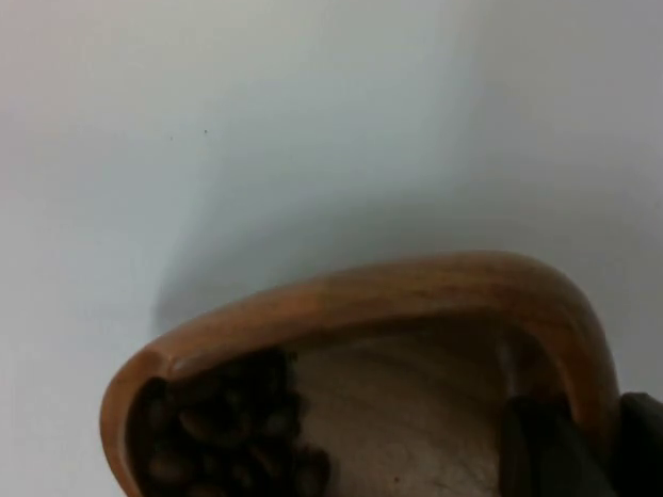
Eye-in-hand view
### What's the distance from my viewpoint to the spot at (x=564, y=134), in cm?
15 centimeters

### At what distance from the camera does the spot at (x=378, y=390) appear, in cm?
14 centimeters

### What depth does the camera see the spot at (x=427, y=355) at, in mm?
131 millimeters

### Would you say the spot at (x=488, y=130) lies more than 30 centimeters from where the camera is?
No

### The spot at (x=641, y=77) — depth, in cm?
15 centimeters

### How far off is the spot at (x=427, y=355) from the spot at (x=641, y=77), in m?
0.08 meters

